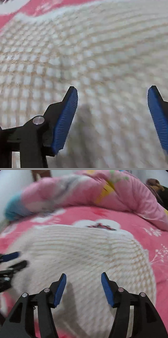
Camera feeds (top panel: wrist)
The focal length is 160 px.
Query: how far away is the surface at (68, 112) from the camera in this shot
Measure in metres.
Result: It's 0.10 m away.
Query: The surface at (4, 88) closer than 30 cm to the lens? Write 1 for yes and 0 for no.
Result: 1
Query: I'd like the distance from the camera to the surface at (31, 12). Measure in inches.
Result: Close to 12 in.
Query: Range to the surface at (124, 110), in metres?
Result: Close to 0.14 m.
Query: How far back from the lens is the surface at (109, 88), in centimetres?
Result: I'd say 15 cm.
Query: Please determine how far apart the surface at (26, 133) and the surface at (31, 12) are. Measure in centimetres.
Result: The distance is about 29 cm.
